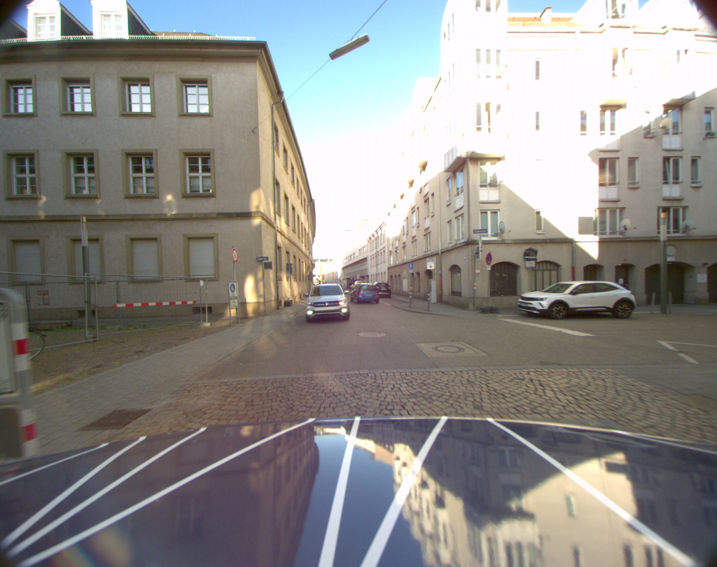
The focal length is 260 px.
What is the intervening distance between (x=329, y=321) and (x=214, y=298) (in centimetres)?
632

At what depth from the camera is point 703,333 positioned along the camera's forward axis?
25.9 feet

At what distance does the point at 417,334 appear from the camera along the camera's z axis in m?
7.99

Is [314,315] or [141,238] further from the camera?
[141,238]

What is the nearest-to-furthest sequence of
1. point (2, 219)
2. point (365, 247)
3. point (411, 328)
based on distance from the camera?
point (411, 328)
point (2, 219)
point (365, 247)

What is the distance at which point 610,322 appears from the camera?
34.4ft

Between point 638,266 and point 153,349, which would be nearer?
point 153,349

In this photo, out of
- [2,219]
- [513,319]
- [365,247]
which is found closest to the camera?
[513,319]

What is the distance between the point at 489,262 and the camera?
40.7 ft

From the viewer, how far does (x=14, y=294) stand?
12.6 meters

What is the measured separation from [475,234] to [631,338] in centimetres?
643

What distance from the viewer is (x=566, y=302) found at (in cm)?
1036

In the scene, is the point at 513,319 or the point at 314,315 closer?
the point at 314,315

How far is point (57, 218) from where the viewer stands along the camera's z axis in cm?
1257

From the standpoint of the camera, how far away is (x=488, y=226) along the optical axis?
13.6 metres

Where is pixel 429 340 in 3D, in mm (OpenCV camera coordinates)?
(2009, 1594, 7212)

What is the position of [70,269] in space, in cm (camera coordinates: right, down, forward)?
(-1422, -67, 1267)

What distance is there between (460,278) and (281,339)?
35.9 feet

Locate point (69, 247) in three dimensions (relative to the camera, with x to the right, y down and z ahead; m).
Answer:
(-14.25, -1.74, 12.67)

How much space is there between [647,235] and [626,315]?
6.93m

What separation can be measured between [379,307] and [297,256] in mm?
10252

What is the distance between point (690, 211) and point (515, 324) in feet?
43.5

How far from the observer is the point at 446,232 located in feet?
53.7
